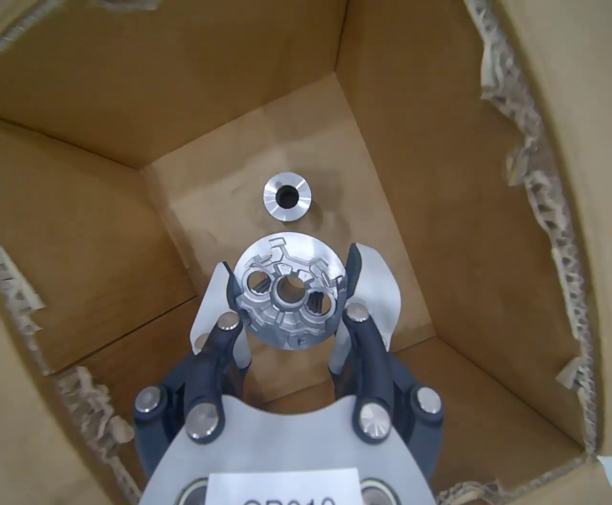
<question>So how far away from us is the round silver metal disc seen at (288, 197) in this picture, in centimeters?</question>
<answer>19.8 centimeters</answer>
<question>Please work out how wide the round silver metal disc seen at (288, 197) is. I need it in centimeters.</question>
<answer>3.9 centimeters</answer>
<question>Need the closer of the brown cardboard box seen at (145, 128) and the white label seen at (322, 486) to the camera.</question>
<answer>the white label</answer>
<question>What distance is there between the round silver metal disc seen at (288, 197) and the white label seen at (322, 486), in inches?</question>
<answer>7.0 inches</answer>
